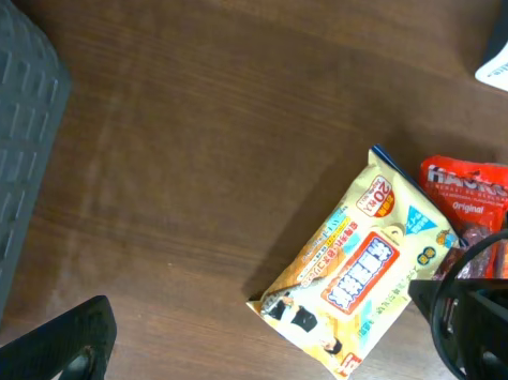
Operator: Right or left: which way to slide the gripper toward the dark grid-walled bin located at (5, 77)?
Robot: Left.
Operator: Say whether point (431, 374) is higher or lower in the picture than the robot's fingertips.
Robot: Lower.
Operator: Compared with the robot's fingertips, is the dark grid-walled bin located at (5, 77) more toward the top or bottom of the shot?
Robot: Top.
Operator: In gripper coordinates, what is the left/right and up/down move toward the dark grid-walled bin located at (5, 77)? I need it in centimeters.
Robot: Left 19.3 cm, up 3.8 cm.
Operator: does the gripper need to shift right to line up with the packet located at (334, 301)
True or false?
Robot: True.
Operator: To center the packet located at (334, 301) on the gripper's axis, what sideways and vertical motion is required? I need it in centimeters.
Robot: Right 4.8 cm, down 17.8 cm.
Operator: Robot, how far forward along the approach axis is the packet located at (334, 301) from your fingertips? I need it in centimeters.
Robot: 19.1 cm.
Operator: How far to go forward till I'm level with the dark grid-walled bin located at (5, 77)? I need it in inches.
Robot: 6.9 in.
